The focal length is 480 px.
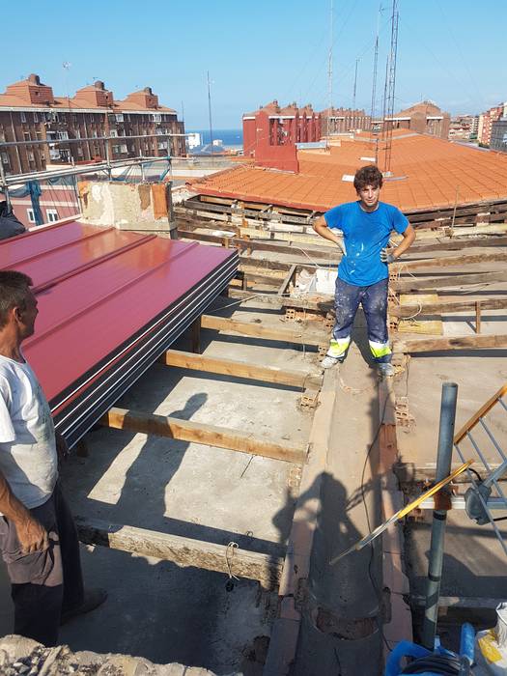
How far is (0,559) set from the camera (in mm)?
3332

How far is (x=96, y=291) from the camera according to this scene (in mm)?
5395

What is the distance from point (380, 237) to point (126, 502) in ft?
10.9

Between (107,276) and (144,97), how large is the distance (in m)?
74.4

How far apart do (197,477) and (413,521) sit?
6.27 ft

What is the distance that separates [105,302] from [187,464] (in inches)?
76.5

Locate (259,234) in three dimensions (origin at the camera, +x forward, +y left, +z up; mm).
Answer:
(10258, -124, 2221)

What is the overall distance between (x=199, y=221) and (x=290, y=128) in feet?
66.8

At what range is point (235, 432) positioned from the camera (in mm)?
3844

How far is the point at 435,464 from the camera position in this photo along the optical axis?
4.01 m

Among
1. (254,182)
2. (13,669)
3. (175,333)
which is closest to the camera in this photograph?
(13,669)

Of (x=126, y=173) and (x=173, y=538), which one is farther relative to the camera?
(x=126, y=173)

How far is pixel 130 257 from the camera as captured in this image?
263 inches

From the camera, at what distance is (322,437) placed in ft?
13.3

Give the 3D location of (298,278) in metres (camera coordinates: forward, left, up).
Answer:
(8.09, -0.77, 1.00)

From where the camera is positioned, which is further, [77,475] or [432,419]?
[432,419]

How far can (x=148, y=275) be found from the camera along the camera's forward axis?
605 centimetres

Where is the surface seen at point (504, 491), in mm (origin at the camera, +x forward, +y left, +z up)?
(4266, -2233, -1362)

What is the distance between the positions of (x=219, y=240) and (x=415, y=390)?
5.28 meters

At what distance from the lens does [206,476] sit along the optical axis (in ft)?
14.0

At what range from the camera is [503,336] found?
17.0 ft

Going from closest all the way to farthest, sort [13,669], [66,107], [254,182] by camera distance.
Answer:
[13,669] < [254,182] < [66,107]

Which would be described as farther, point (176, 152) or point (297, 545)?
point (176, 152)
